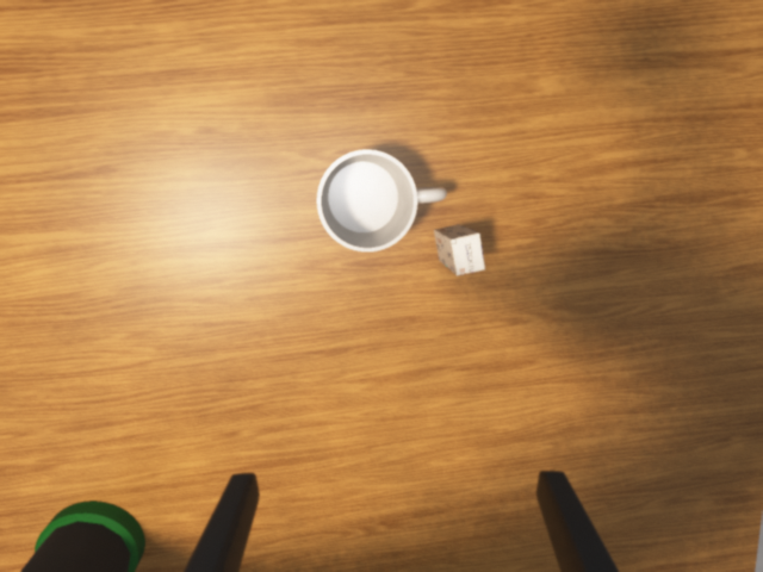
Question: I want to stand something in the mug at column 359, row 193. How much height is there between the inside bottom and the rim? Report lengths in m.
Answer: 0.055 meters.

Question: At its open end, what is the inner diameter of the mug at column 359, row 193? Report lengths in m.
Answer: 0.068 meters.

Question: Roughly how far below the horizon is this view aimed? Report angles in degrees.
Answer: 76°.

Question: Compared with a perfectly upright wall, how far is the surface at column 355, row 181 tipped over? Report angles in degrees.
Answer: 90°.

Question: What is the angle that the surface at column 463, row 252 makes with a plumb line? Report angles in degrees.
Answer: 90°.

